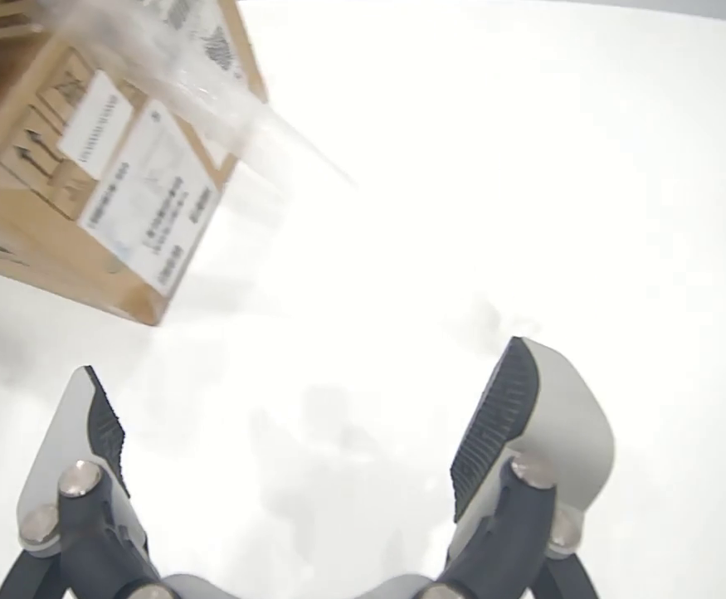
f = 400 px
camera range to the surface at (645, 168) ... 29 cm
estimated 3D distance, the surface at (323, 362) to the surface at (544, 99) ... 27 cm
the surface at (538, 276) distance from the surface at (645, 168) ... 12 cm
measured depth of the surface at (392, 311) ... 27 cm
